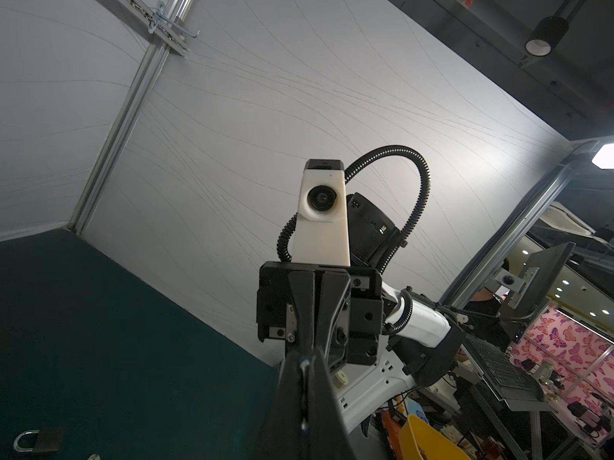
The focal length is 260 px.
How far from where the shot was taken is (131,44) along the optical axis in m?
0.584

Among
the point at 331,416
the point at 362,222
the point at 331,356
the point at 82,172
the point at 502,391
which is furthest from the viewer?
the point at 82,172

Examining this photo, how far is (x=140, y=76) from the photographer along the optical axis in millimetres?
650

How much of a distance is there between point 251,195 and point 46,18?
49.0 cm

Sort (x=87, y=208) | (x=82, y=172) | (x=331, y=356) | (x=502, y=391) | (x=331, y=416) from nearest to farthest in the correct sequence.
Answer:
(x=331, y=416) < (x=331, y=356) < (x=502, y=391) < (x=82, y=172) < (x=87, y=208)

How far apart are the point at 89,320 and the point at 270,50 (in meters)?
0.727

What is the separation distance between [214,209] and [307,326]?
65.2 centimetres

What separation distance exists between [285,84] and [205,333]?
0.663 m

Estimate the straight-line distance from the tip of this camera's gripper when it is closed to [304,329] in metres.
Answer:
0.058

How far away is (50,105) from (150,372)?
1.804 ft

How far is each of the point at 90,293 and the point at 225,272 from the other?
1.044ft

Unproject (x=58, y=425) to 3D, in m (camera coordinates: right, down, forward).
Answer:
(-0.375, 0.276, 0.389)

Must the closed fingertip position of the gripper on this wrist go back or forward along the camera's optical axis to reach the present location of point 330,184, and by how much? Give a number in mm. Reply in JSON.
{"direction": "forward", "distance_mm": 90}

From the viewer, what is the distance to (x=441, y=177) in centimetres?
69.6

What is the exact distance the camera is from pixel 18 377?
1.320ft

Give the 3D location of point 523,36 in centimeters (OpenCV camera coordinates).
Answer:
(159.9, -133.8, 190.6)

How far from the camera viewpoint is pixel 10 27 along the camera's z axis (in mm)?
379

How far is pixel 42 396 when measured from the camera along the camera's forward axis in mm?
404

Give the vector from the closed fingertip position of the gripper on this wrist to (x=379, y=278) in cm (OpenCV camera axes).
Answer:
(6.3, -1.0, 12.2)

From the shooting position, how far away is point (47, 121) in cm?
51.3

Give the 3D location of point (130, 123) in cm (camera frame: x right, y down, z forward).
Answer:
(-48.8, -27.6, 68.9)

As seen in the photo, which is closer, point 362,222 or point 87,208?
point 362,222

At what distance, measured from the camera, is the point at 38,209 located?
2.038 ft

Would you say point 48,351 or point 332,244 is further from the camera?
point 48,351

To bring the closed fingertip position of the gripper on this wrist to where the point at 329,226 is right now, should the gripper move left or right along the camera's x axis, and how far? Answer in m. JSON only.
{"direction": "right", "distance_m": 0.020}

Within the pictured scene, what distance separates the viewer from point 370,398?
48.0 cm

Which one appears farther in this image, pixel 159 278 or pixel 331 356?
pixel 159 278
